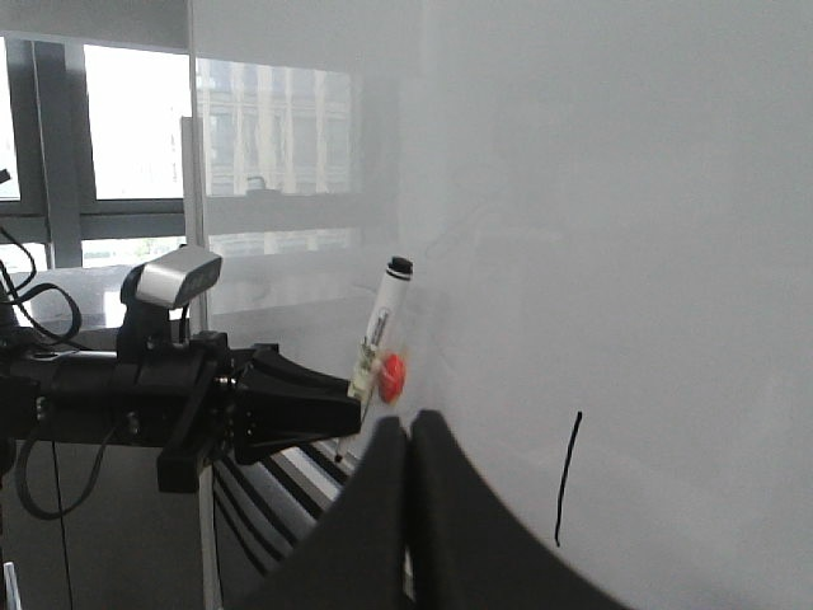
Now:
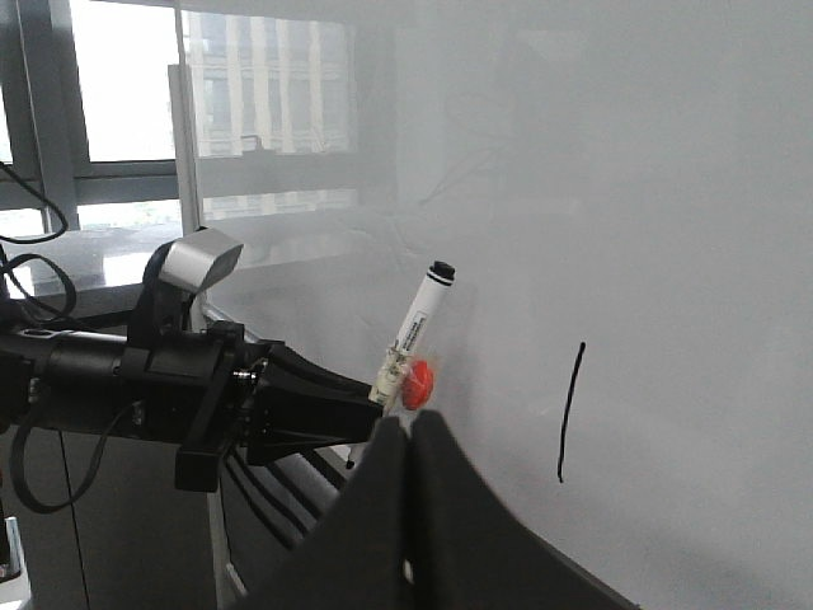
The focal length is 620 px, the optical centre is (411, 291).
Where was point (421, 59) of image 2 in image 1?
[422, 105]
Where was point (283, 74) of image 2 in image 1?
[288, 117]
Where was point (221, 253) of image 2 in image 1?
moved
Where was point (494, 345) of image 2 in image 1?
[492, 389]
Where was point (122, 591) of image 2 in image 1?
out of view
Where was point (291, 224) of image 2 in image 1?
[291, 264]
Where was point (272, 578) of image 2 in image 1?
on the gripper
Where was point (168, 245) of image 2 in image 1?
moved
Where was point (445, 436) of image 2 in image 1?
on the gripper
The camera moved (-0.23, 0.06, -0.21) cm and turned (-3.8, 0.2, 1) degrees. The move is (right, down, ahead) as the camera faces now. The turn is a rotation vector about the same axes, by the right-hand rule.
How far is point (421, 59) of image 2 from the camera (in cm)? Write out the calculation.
Match in image 1: (422, 105)
Lens distortion: small
Without the rotation = (422, 105) rotated by (3.8, -0.2, -1) degrees = (416, 59)
Disparity in x = 416 - 421 = -5 px, too small to triangulate
Depth by eye ≈ 37.4 cm
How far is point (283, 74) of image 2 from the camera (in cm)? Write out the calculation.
Match in image 1: (288, 117)
Lens distortion: small
Without the rotation = (288, 117) rotated by (3.8, -0.2, -1) degrees = (280, 74)
Disparity in x = 280 - 283 = -3 px, too small to triangulate
Depth by eye ≈ 53.5 cm
